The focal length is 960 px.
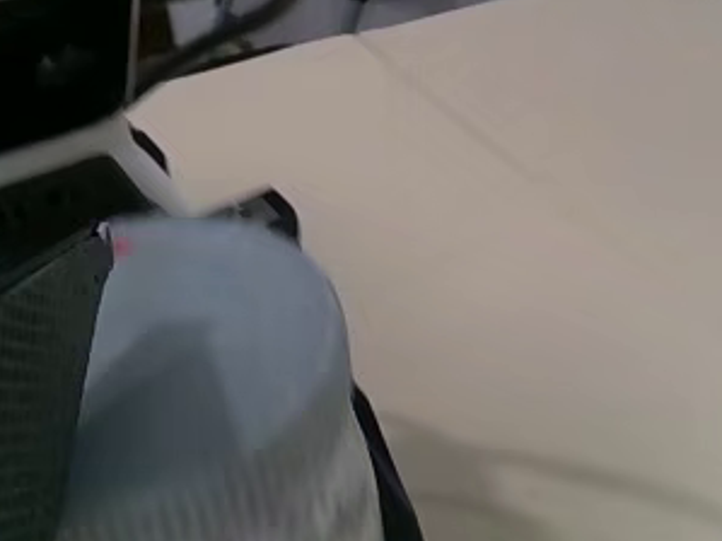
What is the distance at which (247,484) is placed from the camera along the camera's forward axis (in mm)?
102

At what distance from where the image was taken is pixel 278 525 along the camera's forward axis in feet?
0.347

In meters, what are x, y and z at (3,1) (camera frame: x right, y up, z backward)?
(-0.048, 0.036, -0.125)

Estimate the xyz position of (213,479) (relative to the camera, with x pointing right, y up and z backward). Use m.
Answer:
(-0.015, -0.021, -0.100)

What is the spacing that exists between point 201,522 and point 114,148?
85 millimetres

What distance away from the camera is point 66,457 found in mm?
88

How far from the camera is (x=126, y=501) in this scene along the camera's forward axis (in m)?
0.099

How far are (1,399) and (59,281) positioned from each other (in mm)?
16

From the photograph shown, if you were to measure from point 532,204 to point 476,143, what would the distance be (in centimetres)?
6.8

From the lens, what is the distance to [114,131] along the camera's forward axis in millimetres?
164

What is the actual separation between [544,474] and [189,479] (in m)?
0.238

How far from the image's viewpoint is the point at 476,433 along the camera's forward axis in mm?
337

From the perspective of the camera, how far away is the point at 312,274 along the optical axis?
0.410 ft

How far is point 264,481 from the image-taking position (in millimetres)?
103

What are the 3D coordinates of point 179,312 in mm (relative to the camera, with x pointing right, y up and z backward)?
(-21, -5, -114)

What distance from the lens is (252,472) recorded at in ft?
0.334
